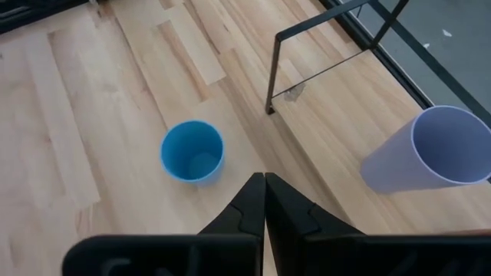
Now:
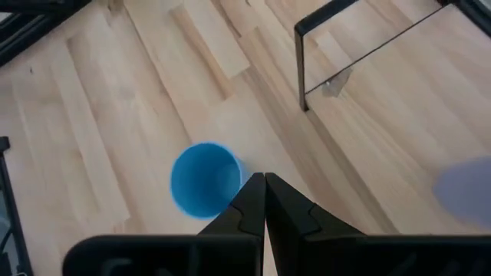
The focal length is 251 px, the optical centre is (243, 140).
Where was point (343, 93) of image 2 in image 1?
[299, 100]
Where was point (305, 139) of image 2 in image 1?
[268, 137]
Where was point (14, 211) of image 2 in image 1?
out of view
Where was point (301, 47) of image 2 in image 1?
[278, 52]
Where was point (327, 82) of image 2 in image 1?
[288, 91]
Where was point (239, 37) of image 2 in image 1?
[218, 54]
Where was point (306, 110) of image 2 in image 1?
[270, 113]
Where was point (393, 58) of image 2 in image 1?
[334, 80]
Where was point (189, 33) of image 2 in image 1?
[175, 45]
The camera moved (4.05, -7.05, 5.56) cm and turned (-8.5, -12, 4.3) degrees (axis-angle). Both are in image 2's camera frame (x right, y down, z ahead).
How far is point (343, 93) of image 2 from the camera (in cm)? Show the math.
Same point in image 1: (299, 100)
Lens distortion: small
Without the rotation = (299, 100) rotated by (8.5, 12, -4.3) degrees = (356, 49)
Shift in y = 49 - 93 = -44 px
Pixels from centre = 49 - 140 = -91 px
Depth = (focal length * move down - pixels from centre * move ahead) / shift = (251 * (-7.05) - (-91) * 5.56) / (-44) = (-1769.55 - (-505.96)) / (-44) = -1263.59 / (-44) = 28.7 cm
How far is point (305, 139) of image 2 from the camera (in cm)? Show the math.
Same point in image 1: (268, 137)
Lens distortion: small
Without the rotation = (268, 137) rotated by (8.5, 12, -4.3) degrees = (322, 94)
Shift in y = 94 - 139 = -45 px
Pixels from centre = 94 - 140 = -46 px
Depth = (focal length * move down - pixels from centre * move ahead) / shift = (251 * (-7.05) - (-46) * 5.56) / (-45) = (-1769.55 - (-255.76)) / (-45) = -1513.79 / (-45) = 33.6 cm
